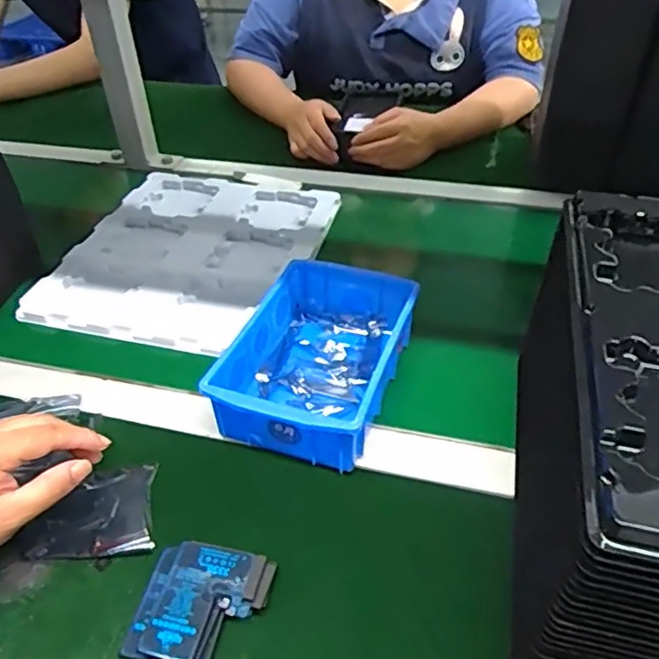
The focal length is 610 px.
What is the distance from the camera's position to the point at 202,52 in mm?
1617

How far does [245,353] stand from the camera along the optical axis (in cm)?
54.0

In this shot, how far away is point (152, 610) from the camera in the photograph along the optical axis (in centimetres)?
39.1

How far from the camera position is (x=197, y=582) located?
401 mm

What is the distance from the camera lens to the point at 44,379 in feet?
1.936

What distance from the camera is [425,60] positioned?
104.8 cm

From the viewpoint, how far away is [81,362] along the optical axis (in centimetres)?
63.0

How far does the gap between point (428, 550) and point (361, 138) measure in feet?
2.042

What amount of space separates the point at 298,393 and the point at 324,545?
0.149 meters

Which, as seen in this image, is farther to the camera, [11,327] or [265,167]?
[265,167]

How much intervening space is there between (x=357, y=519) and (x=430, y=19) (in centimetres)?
87.8

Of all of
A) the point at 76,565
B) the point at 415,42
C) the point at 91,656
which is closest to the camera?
the point at 91,656

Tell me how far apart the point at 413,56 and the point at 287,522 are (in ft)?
2.867

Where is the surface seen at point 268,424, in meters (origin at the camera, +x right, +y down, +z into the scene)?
(-0.048, 0.075, 0.478)

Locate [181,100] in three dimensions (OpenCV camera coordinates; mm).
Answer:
(-272, -420, 1108)

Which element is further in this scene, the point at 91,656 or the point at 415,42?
the point at 415,42

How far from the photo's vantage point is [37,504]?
38.4 cm

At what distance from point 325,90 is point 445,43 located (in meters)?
0.225

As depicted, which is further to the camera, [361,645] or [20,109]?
[20,109]

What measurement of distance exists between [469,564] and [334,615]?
0.102m

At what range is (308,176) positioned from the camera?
0.883 m

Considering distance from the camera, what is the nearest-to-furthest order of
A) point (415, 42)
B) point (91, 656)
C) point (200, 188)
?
1. point (91, 656)
2. point (200, 188)
3. point (415, 42)

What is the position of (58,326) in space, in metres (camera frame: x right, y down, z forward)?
(-0.290, -0.003, 0.645)
